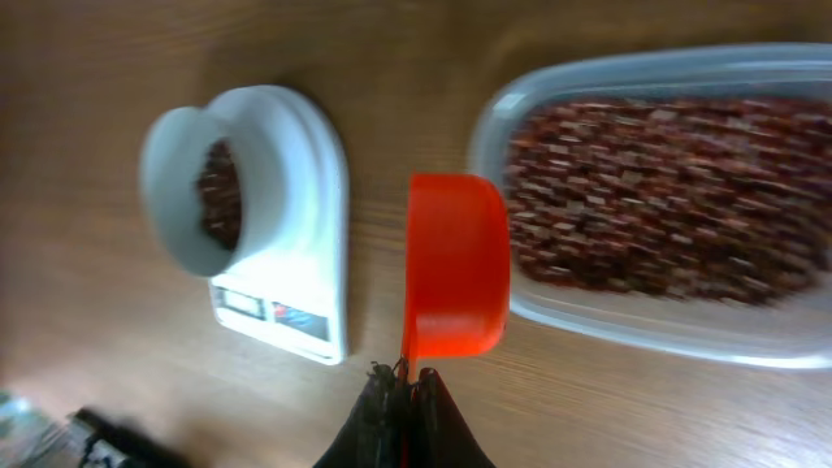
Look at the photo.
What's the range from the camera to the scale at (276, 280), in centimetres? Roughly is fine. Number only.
36

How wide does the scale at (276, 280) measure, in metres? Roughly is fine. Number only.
0.15

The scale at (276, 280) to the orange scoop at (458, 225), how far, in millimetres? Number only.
287

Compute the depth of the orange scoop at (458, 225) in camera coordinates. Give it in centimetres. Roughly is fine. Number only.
10

